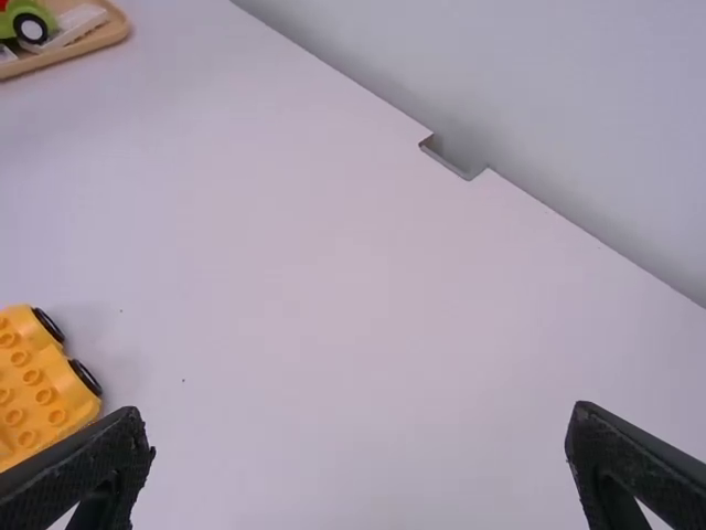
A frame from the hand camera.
Check whether pixel column 274, row 123 lies at a greater depth than pixel column 590, row 166. yes
Do you think pixel column 0, row 378 or pixel column 545, row 247 is closer to the camera? pixel column 0, row 378
When you look at this picture and think about how far things are from the camera, which would you say is nearer, pixel column 221, row 352 or pixel column 340, row 183? pixel column 221, row 352
